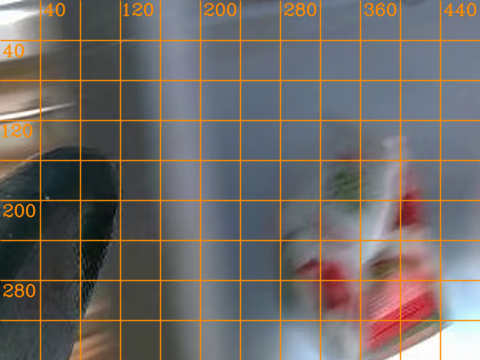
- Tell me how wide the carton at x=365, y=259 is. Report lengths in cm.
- 8 cm
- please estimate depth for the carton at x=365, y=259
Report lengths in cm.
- 32 cm
